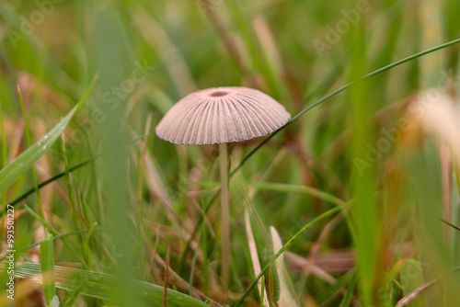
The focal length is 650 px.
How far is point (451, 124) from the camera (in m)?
0.110
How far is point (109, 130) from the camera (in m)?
0.070
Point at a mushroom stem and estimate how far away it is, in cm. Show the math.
Pixel: (224, 214)
Endpoints: (223, 142), (226, 286)
Span in the image = √((226 − 223)² + (286 − 142)²) = 144 px
Physical span ≈ 2.5 cm
Distance from the camera = focal length × physical span ÷ span in the image = 650 × 2.5 ÷ 144 = 11.3 cm
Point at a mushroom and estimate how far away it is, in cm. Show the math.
Pixel: (222, 130)
Endpoints: (224, 87), (224, 282)
Span in the image = 282 − 87 = 195 px
Physical span ≈ 3.2 cm
Distance from the camera = focal length × physical span ÷ span in the image = 650 × 3.2 ÷ 195 = 10.7 cm
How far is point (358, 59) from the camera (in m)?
0.084
